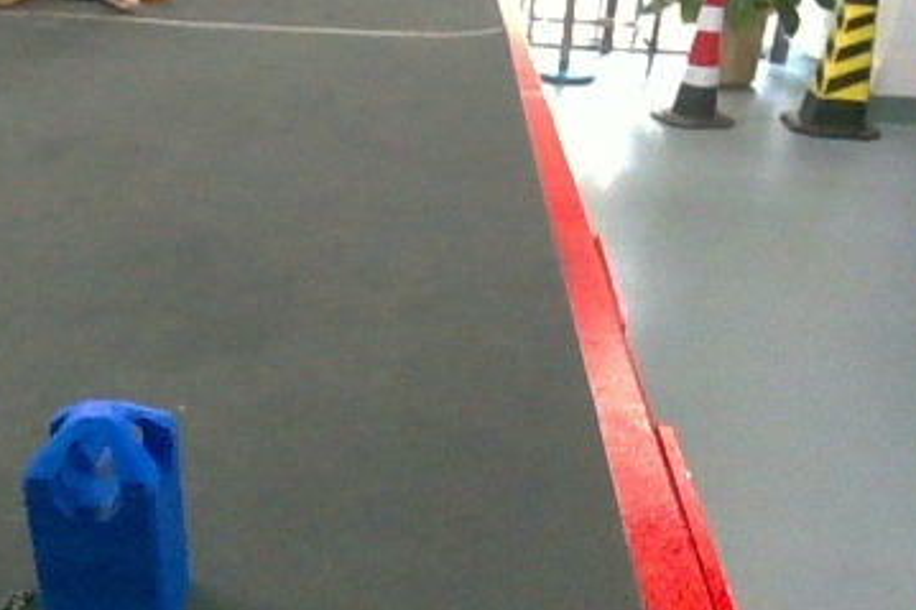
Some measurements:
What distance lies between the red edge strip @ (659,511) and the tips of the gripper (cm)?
about 40.1 centimetres
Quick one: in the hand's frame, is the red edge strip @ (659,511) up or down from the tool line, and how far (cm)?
22.8 centimetres down
